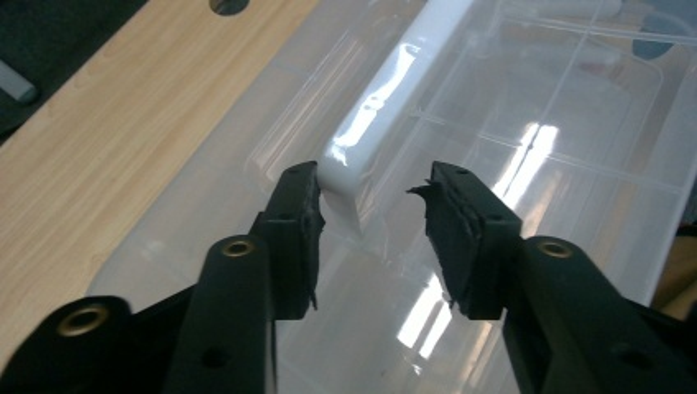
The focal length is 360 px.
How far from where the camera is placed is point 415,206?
0.344 m

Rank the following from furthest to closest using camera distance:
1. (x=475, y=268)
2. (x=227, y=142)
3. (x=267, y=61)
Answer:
(x=267, y=61)
(x=227, y=142)
(x=475, y=268)

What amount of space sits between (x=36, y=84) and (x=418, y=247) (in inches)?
56.27

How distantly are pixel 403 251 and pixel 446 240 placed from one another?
240mm

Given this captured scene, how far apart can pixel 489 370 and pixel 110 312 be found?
316mm

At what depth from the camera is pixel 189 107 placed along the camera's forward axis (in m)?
0.386

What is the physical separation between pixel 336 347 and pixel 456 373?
0.342 ft

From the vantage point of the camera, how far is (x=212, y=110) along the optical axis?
384 millimetres

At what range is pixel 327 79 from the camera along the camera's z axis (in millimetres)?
394

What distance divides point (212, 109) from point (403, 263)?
25.8 centimetres

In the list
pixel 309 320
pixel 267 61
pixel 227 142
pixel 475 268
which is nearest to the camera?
pixel 475 268

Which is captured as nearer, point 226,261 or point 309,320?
point 226,261

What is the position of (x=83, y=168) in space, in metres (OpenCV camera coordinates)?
(-0.274, -0.030, 0.365)

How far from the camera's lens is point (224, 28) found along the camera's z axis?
0.417m

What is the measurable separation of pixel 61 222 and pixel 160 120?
138mm

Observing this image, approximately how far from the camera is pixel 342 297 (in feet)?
1.056

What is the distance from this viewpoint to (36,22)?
1237mm

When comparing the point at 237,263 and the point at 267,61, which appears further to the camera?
the point at 267,61

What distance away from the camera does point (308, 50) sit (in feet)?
1.335

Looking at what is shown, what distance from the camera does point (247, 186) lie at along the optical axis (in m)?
0.356

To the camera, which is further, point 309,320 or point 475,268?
point 309,320

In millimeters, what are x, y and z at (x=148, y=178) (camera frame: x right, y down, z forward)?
(-203, -19, 361)

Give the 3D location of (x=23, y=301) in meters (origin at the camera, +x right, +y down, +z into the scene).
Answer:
(-0.300, 0.096, 0.327)
